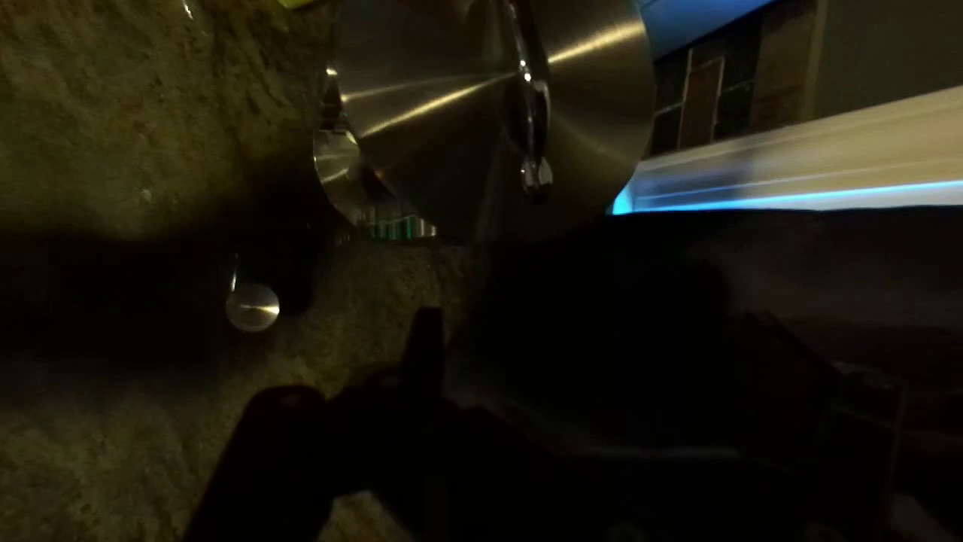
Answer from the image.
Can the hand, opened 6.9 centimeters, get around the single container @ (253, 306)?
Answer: yes
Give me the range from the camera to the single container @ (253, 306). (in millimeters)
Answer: 490 millimeters
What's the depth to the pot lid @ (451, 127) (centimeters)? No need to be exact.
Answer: 29 centimeters
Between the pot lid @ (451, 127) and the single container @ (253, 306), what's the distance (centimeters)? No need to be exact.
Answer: 29 centimeters
